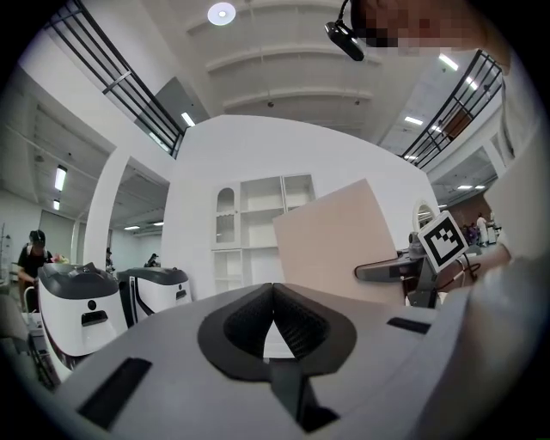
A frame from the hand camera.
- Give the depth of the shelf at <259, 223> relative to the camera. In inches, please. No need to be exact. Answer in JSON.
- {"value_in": 51}
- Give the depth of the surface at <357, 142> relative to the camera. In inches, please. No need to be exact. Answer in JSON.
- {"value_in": 56}
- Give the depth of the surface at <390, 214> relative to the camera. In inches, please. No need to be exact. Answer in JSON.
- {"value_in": 45}
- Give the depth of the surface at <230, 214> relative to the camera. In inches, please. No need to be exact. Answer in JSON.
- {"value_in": 43}
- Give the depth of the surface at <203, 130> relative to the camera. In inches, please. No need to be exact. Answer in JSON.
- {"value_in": 72}
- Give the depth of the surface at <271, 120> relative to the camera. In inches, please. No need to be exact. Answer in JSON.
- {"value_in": 66}
